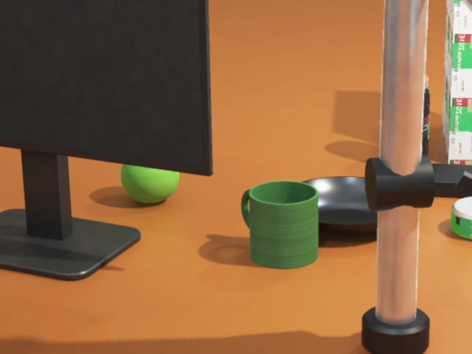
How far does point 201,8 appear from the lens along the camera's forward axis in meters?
1.51

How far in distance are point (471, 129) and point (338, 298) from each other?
1.716 feet

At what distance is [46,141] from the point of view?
1.66 metres

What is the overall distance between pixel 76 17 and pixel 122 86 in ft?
0.33

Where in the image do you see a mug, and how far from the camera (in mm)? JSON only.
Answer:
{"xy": [282, 223], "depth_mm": 1619}

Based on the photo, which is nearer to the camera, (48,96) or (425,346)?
(425,346)

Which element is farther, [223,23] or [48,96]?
[223,23]

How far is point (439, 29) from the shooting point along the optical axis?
9.295ft

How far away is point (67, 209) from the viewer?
1717 millimetres

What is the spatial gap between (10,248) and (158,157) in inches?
9.67

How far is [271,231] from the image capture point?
162.6cm

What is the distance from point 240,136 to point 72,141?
545 millimetres

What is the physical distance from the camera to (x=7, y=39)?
1641mm

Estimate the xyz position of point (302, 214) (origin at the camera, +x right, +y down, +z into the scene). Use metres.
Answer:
(0.081, 0.046, 1.621)

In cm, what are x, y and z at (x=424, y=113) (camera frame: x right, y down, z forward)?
(27.9, -9.5, 195.7)

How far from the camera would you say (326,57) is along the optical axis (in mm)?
2620

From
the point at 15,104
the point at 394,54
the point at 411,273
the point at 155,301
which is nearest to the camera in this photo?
the point at 394,54

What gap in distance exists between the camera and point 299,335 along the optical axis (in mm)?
1468
